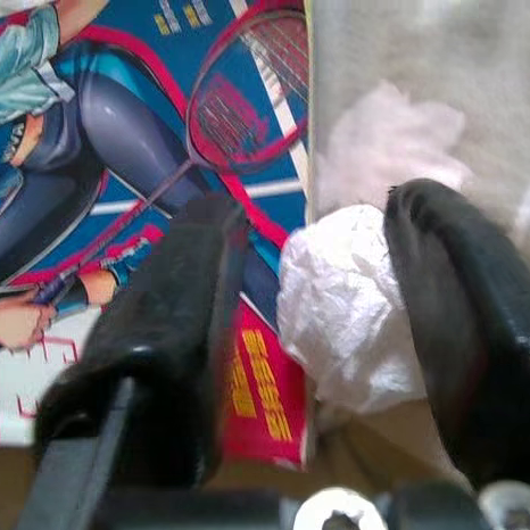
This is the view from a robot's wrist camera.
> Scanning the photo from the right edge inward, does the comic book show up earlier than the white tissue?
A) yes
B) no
B
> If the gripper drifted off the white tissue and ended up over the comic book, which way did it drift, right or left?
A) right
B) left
B
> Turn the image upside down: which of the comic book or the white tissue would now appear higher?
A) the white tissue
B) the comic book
A
